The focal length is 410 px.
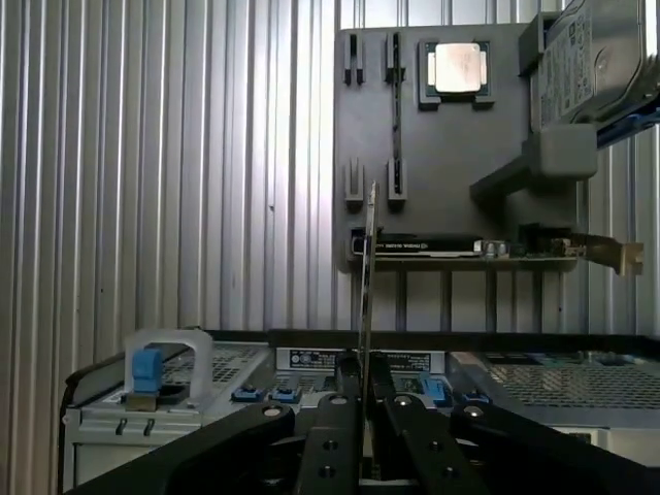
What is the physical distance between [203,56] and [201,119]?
0.06 metres

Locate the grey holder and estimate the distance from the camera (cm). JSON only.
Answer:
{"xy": [443, 174], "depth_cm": 34.9}

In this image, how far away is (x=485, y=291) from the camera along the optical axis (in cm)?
35.6

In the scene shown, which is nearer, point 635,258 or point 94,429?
point 94,429

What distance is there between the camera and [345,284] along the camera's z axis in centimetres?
36.1

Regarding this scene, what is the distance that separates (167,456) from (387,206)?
0.29 meters

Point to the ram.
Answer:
(367, 268)

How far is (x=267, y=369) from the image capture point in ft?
1.04

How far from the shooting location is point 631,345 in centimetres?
32.9

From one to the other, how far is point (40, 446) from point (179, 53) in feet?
1.26

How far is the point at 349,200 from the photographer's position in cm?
33.4

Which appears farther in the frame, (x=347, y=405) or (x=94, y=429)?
(x=94, y=429)

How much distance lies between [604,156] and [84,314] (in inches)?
19.18

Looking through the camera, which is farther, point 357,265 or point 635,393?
point 357,265

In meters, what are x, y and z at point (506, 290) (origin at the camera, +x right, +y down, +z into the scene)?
(0.156, 0.033, 0.355)

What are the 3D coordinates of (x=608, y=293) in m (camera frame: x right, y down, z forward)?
(0.242, 0.036, 0.348)

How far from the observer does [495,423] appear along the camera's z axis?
9.7 cm

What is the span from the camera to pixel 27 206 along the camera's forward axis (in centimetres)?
37.8

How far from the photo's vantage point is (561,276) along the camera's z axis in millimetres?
352
